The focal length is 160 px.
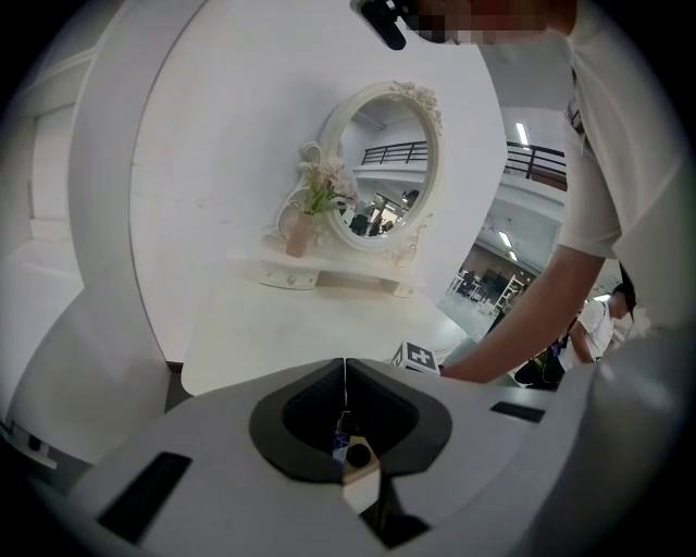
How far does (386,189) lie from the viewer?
1.955ft

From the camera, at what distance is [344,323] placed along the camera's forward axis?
444 mm

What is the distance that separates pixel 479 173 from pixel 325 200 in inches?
40.45

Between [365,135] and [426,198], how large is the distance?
37.6 centimetres

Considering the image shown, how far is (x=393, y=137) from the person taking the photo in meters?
0.481

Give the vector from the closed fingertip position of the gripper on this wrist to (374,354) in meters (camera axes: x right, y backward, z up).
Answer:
(0.063, -0.278, -0.133)

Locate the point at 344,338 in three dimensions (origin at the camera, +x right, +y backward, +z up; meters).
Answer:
(-0.005, -0.396, -0.147)

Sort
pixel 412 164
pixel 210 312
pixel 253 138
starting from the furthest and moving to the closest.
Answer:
pixel 412 164, pixel 253 138, pixel 210 312

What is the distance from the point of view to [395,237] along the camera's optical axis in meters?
0.695

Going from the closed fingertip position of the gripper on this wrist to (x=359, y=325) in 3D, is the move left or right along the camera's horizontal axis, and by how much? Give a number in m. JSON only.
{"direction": "right", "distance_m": 0.030}

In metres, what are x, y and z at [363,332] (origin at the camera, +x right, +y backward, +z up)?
(0.049, -0.444, -0.147)

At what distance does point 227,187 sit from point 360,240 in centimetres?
48.6

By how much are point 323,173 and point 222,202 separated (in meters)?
0.321

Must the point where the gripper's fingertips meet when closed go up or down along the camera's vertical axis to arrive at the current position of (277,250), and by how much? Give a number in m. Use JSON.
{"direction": "up", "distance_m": 0.140}

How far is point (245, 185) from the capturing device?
40.1 cm

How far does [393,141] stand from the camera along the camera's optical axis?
49.1 centimetres

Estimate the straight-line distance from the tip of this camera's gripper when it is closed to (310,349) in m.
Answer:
0.254

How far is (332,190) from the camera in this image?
0.363 metres

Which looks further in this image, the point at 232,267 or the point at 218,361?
the point at 232,267

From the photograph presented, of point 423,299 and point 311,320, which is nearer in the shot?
point 311,320

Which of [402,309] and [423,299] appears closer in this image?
[402,309]

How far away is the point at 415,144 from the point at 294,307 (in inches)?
30.02

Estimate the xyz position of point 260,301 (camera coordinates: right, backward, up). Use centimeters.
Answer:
(-21.9, -39.0, -5.6)

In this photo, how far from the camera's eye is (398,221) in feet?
2.305

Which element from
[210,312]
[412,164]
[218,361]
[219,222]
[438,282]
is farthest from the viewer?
[438,282]

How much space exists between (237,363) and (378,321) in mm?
407

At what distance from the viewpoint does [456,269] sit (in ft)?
3.804
